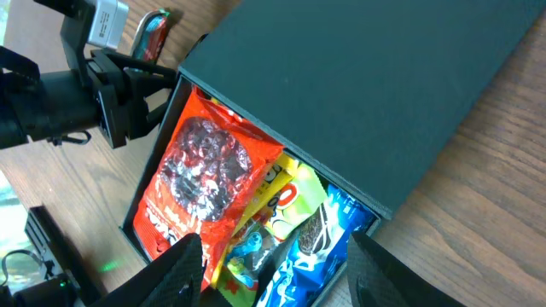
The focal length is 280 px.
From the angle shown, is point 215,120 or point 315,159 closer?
point 315,159

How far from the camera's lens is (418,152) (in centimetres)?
16.3

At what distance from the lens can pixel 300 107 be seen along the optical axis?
0.193 meters

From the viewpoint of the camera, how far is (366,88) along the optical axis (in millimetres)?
186

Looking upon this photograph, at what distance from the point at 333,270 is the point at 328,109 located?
0.414 feet

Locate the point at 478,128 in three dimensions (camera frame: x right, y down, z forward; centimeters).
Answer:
(15.1, -1.7, 20.0)

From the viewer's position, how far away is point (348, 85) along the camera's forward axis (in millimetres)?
190

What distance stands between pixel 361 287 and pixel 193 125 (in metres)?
0.198

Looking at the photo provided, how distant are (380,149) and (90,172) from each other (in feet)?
1.586

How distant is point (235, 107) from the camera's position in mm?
208

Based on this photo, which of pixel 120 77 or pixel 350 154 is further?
pixel 120 77

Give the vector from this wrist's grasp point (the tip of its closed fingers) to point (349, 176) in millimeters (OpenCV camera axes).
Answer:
(48, -20, 74)

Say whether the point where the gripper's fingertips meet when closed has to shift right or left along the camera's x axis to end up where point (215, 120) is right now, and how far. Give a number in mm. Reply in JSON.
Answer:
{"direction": "left", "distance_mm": 47}

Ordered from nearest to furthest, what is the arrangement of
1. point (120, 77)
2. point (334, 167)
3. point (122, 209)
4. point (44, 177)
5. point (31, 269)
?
point (334, 167) → point (120, 77) → point (122, 209) → point (31, 269) → point (44, 177)

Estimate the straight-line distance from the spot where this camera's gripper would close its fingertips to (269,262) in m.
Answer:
0.197

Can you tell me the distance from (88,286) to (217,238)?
0.383 m

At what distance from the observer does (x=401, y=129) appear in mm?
171

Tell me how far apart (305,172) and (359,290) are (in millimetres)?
154

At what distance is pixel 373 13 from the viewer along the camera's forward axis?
206mm

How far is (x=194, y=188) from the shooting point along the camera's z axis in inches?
9.32

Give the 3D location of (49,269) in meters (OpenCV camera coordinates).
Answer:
(-0.392, 0.207, 0.485)

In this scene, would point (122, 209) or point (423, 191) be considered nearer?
point (423, 191)

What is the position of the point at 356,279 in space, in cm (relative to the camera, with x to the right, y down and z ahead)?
(2.6, 3.9, 8.5)

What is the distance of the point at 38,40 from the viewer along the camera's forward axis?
557 millimetres

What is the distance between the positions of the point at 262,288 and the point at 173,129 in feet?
0.591

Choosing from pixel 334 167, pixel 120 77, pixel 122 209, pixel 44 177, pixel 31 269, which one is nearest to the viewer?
pixel 334 167

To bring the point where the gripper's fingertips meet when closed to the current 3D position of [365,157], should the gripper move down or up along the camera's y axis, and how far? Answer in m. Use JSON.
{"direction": "up", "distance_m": 0.032}
